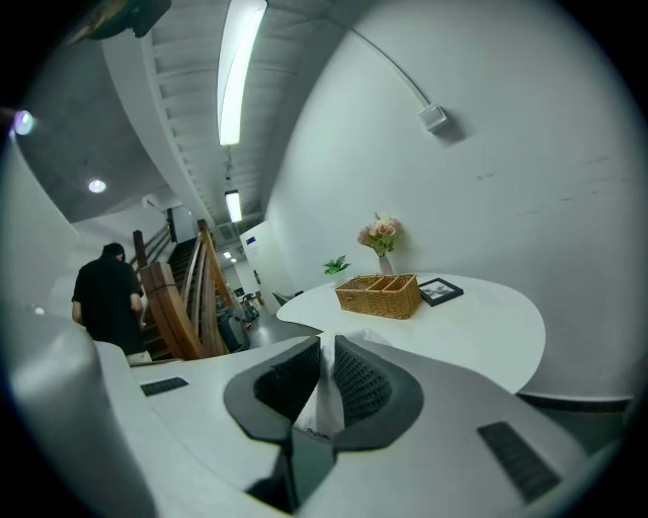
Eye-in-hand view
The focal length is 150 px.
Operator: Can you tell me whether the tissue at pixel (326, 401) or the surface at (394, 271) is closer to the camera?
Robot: tissue at pixel (326, 401)
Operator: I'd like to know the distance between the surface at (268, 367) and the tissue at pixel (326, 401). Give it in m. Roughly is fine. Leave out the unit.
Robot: 0.07
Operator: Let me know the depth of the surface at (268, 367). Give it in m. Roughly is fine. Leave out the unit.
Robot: 0.06
